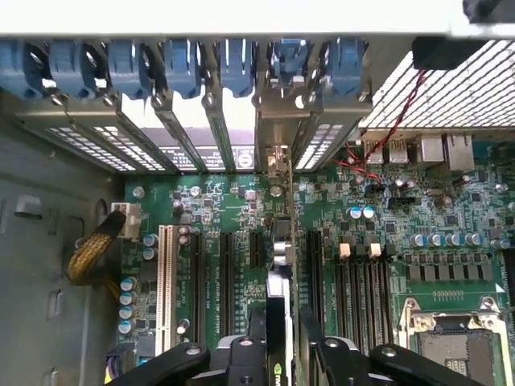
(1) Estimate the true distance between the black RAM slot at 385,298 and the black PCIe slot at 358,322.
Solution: Around 25 mm.
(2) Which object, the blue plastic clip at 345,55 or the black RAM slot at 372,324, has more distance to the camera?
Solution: The black RAM slot, I'd say.
